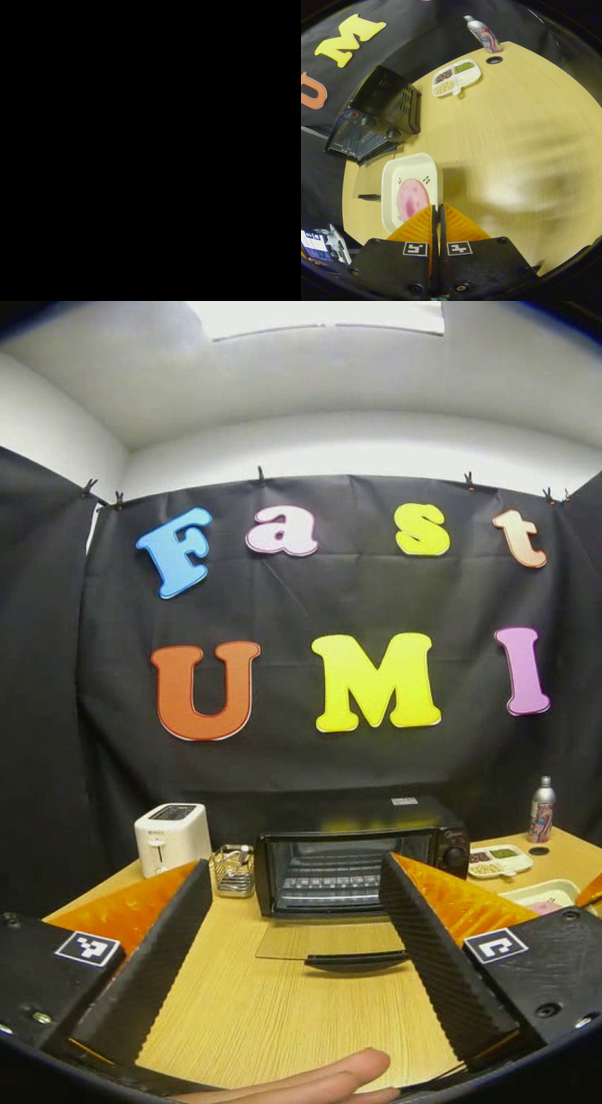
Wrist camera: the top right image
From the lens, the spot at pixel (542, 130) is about 0.192 metres away.
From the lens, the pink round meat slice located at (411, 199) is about 0.171 metres away.
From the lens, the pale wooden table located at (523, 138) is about 0.209 metres away.
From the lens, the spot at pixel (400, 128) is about 0.300 metres away.
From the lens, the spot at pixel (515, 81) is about 0.249 metres away.
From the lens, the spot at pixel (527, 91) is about 0.227 metres away.
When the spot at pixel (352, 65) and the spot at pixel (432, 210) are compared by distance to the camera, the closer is the spot at pixel (432, 210).
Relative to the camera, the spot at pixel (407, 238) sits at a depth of 0.076 metres.
